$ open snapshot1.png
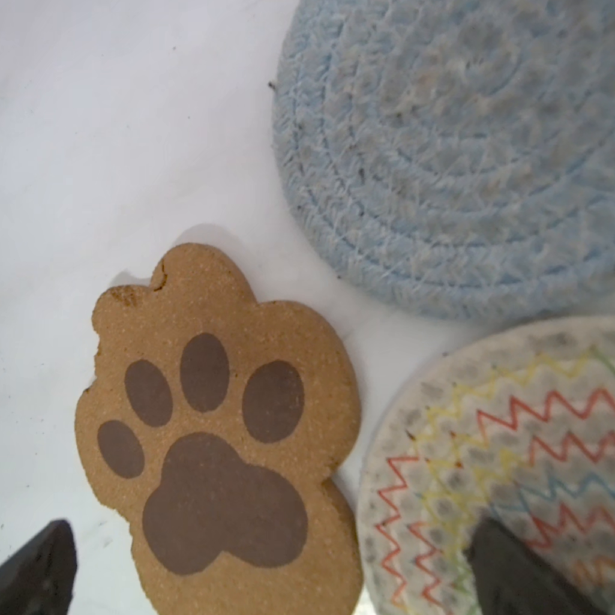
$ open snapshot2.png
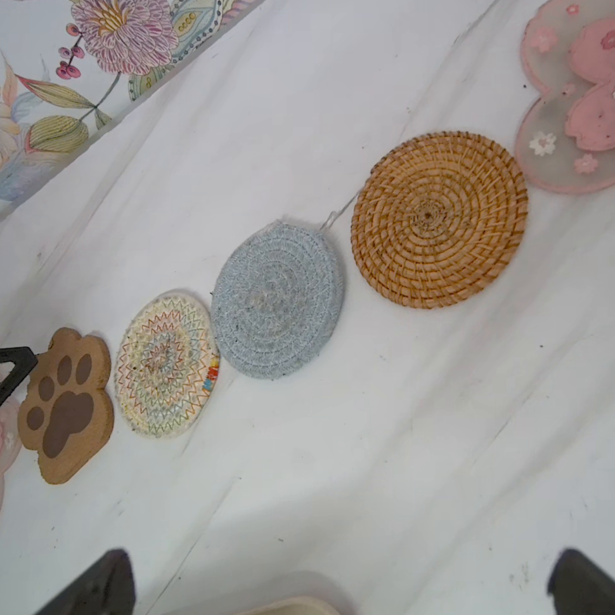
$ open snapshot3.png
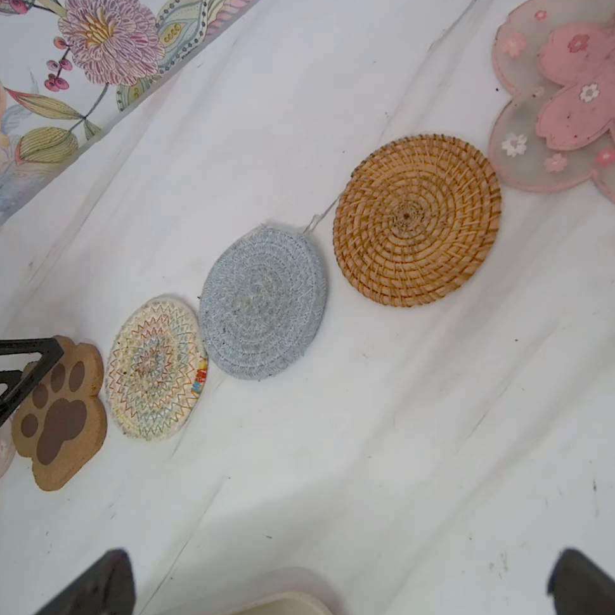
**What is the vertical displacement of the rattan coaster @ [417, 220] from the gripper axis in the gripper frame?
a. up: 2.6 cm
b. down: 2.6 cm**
a

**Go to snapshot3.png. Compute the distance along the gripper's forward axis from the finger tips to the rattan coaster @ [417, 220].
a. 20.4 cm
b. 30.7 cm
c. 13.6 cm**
a

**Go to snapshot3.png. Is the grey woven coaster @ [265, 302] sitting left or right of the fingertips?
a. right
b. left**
b

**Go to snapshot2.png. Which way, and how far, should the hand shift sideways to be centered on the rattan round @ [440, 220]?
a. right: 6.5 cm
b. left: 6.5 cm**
a

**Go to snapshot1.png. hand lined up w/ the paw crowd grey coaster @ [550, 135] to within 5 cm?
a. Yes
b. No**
b

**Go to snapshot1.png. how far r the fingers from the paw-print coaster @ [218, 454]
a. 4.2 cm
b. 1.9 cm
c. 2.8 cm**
a

